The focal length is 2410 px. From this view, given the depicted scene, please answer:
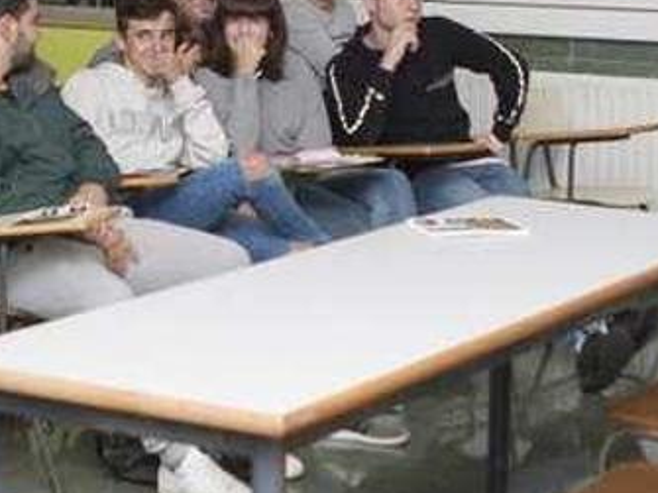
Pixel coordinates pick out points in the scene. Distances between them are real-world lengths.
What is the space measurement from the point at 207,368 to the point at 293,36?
4.19 meters

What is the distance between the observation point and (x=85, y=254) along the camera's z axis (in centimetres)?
572

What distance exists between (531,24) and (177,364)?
5078 mm

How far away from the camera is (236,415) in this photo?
127 inches

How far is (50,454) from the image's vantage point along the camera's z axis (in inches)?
224

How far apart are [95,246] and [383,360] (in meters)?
2.24

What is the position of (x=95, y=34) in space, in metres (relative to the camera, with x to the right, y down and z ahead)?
(-0.86, -0.78, 8.86)

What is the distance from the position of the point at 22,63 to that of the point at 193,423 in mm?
2888

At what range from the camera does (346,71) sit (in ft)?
23.5

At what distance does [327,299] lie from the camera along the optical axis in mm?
4149

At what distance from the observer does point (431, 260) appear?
15.2ft

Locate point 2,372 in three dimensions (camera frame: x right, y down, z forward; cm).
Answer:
(-46, 18, 341)

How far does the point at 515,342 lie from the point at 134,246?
84.7 inches

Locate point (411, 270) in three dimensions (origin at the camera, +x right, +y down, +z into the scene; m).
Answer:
(0.15, 0.04, 4.50)

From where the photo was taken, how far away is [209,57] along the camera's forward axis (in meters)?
6.87

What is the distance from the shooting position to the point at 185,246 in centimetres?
601

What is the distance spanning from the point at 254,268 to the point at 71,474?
4.52 ft

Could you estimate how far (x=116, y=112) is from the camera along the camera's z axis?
21.0 feet
